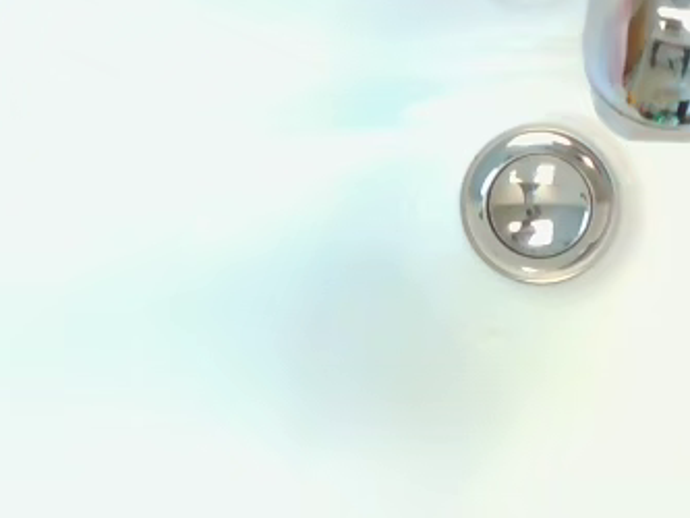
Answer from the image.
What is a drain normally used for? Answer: Letting water flow out
What depth does the camera see the drain at [541, 202] at? Measure in m. Tell me briefly. Answer: Its depth is about 0.377 meters.
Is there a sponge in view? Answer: No, there is no sponge in view.
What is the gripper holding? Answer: Nothing visible
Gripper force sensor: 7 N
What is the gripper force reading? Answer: The gripper force reading is 7 N.
What is the direct line distance between point [560, 210] and the drain at [541, 202]? Measure in m. Tell me briefly. Answer: Looks like 0.006 meters.
Does point [392, 237] lie beyond 0.2 meters of the camera? Answer yes or no. Answer: Yes.
